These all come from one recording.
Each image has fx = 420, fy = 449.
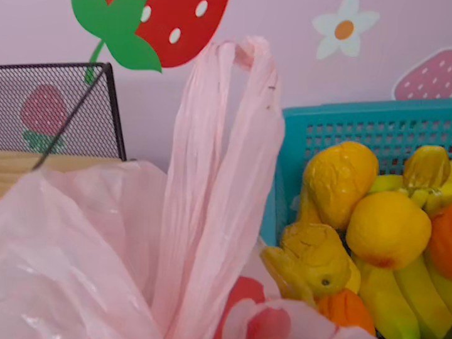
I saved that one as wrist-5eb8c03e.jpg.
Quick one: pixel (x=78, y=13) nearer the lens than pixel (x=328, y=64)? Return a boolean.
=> True
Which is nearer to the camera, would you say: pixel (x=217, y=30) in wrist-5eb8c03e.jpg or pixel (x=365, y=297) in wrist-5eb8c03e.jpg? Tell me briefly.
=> Pixel (x=365, y=297) in wrist-5eb8c03e.jpg is in front.
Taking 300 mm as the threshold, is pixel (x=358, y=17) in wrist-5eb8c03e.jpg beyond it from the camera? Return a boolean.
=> True
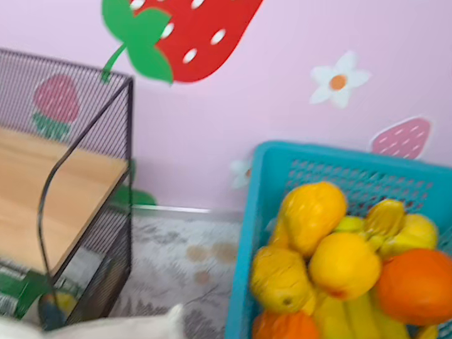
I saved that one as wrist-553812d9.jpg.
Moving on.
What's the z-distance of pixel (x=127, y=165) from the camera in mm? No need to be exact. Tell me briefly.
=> Roughly 431 mm from the viewpoint.
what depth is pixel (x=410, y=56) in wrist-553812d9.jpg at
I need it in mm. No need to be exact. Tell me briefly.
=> Close to 558 mm.
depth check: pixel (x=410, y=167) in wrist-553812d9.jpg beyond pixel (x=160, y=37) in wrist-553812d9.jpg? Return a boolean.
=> True
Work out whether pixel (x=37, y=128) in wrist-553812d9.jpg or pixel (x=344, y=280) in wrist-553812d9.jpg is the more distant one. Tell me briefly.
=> It would be pixel (x=37, y=128) in wrist-553812d9.jpg.
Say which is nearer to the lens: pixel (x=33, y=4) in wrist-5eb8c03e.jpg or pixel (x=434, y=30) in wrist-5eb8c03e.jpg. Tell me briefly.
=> The closer one is pixel (x=33, y=4) in wrist-5eb8c03e.jpg.
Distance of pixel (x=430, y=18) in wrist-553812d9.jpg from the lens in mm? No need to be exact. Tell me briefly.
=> That's 536 mm.
